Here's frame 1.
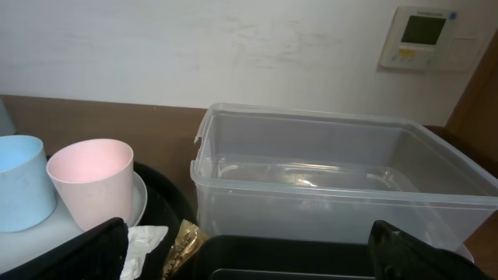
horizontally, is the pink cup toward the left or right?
left
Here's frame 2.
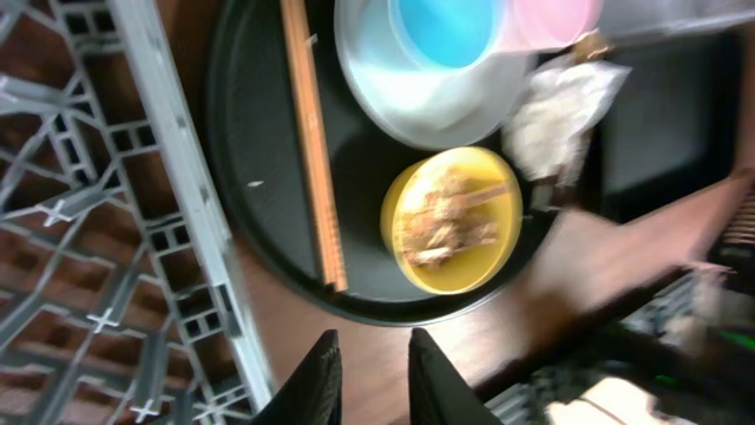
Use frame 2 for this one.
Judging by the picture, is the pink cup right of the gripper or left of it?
right
